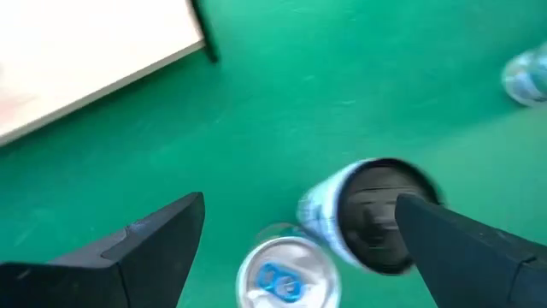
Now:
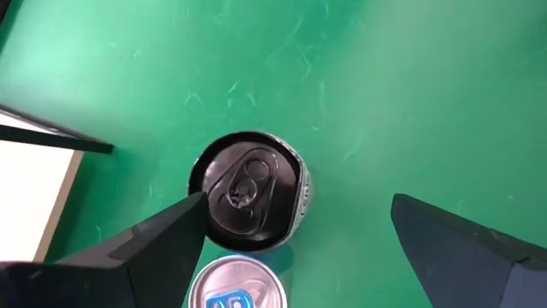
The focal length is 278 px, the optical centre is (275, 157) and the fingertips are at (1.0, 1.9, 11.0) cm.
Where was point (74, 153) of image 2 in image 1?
[195, 43]
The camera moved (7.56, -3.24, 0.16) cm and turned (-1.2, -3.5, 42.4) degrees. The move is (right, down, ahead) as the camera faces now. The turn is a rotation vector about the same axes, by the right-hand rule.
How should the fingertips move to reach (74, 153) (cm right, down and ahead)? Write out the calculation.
Same point in image 1: (195, 43)
Lens distortion: small
Without the rotation = (195, 43) rotated by (1.2, 3.5, -42.4) degrees = (155, 116)
Parallax in x = 155 − 74 = 81 px
Pixels from centre = 155 − 275 = -120 px
Depth = (focal length × move right − pixels from centre × move ahead) / parallax = (278 × 7.56 − (-120) × 0.16) / 81 = (2101.68 − (-19.2)) / 81 = 2120.88 / 81 = 26.2 cm
Right of the camera ≈ -19.2 cm
Down from the camera ≈ -0.3 cm
From the fingertips = (right, down, depth) − fingertips = (-19.2, -0.3, 26.2) − (1.0, 1.9, 11.0) = (-20.2, -2.2, 15.2) cm
Would the fingertips close on that exact spot? no
